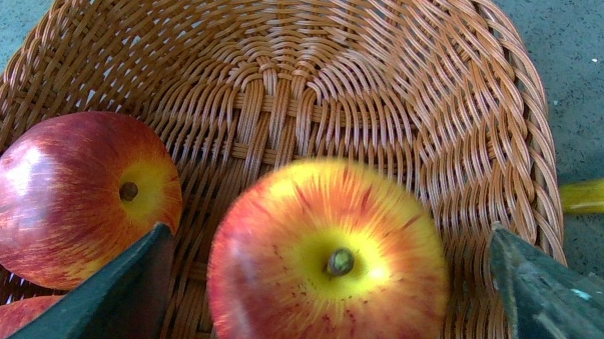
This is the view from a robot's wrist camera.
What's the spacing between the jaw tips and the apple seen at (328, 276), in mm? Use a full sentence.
The gap from the gripper tips to the apple seen at (328, 276) is around 13 millimeters.
